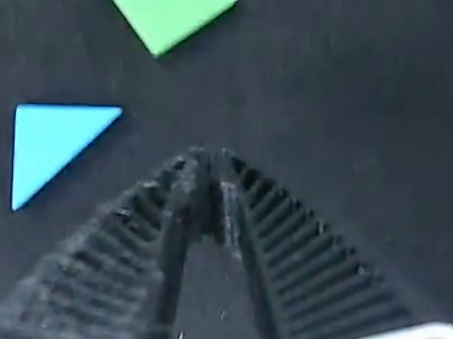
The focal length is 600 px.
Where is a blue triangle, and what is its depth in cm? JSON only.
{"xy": [49, 148], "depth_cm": 20.2}
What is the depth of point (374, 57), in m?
0.227
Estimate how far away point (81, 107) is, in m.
0.207
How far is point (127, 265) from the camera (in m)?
0.094
